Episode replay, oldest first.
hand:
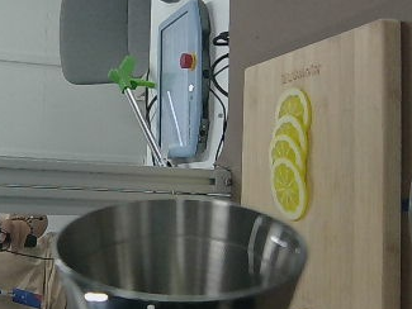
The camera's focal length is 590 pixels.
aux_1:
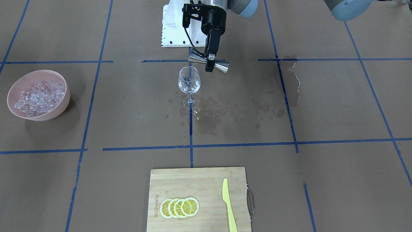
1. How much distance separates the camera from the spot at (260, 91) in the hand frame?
65 cm.
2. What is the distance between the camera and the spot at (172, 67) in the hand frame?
120 cm.
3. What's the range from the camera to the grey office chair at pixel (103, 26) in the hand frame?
210 cm.
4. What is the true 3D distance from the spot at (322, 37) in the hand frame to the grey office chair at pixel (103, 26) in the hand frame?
163 cm.
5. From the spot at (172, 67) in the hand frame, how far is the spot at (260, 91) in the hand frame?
58 cm.
